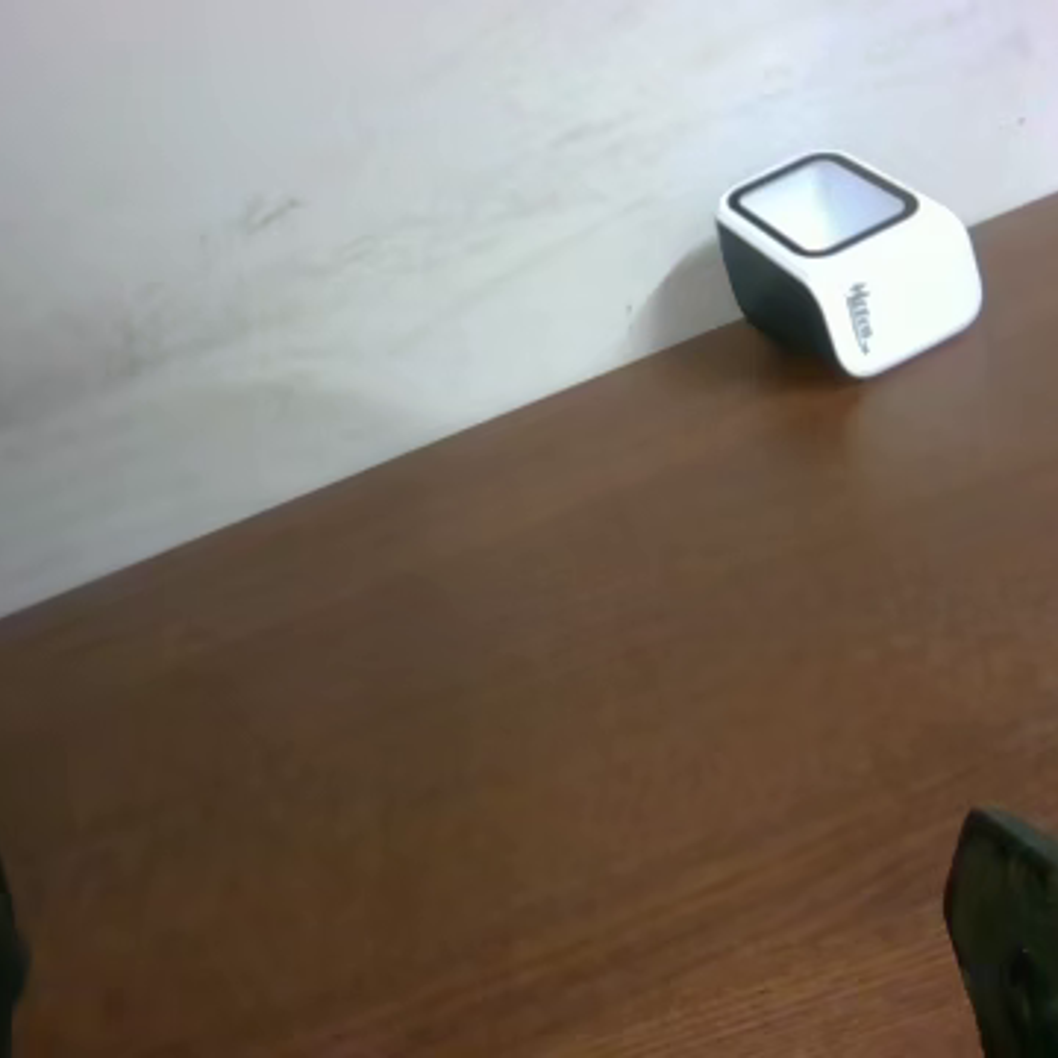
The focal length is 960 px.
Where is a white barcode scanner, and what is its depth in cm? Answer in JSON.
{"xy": [850, 265], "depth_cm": 47.5}
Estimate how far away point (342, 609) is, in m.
0.50
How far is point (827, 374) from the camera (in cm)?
52.3
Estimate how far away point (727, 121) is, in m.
0.57
